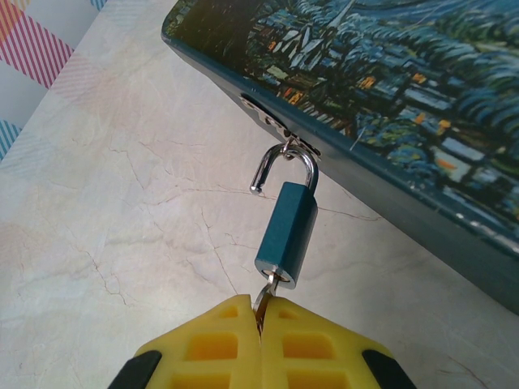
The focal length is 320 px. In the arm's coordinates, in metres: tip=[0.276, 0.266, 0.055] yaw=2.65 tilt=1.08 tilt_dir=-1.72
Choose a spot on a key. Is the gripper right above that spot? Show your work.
Key: at (267, 296)
Going straight down, the gripper lands at: (321, 331)
Offset right in the picture: about 0.004 m
Offset up in the picture: about 0.005 m
Picture right, in the arm's axes = (cos(yaw), sin(yaw)) = (cos(2.65), sin(2.65)) = (-0.882, 0.472)
Picture up, in the arm's axes = (-sin(yaw), cos(yaw)) = (-0.472, -0.882)
Move = offset right * picture right + offset up * picture up = 0.004 * (-0.882, 0.472) + 0.005 * (-0.472, -0.882) = (-0.006, -0.003) m
Target = tip + move = (0.276, 0.266) + (-0.006, -0.003) = (0.270, 0.263) m
Distance to move = sqrt((-0.006)^2 + (-0.003)^2) = 0.007 m
Lined up (within 0.02 m)? 0.007 < 0.02, so yes
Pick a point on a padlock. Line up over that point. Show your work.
Padlock: at (286, 236)
Going straight down, the gripper lands at: (321, 331)
Offset right in the picture: about 0.014 m (measured in the arm's xy plane; from this camera angle, the point appears left of the landing spot)
Offset up in the picture: about 0.019 m
Picture right, in the arm's axes = (cos(yaw), sin(yaw)) = (cos(2.65), sin(2.65)) = (-0.882, 0.472)
Picture up, in the arm's axes = (-sin(yaw), cos(yaw)) = (-0.472, -0.882)
Move = offset right * picture right + offset up * picture up = 0.014 * (-0.882, 0.472) + 0.019 * (-0.472, -0.882) = (-0.021, -0.010) m
Target = tip + move = (0.276, 0.266) + (-0.021, -0.010) = (0.255, 0.256) m
Distance to move = sqrt((-0.021)^2 + (-0.010)^2) = 0.023 m
Lined up already (within 0.02 m)? 0.023 >= 0.02, so no
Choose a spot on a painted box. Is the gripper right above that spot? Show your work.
Painted box: at (422, 89)
Going straight down, the gripper lands at: (321, 331)
Offset right in the picture: about 0.055 m
Offset up in the picture: about 0.033 m
Picture right, in the arm's axes = (cos(yaw), sin(yaw)) = (cos(2.65), sin(2.65)) = (-0.882, 0.472)
Picture up, in the arm's axes = (-sin(yaw), cos(yaw)) = (-0.472, -0.882)
Move = offset right * picture right + offset up * picture up = 0.055 * (-0.882, 0.472) + 0.033 * (-0.472, -0.882) = (-0.064, -0.003) m
Target = tip + move = (0.276, 0.266) + (-0.064, -0.003) = (0.212, 0.263) m
Distance to move = sqrt((-0.064)^2 + (-0.003)^2) = 0.064 m
Lined up (within 0.02 m)? 0.064 >= 0.02, so no
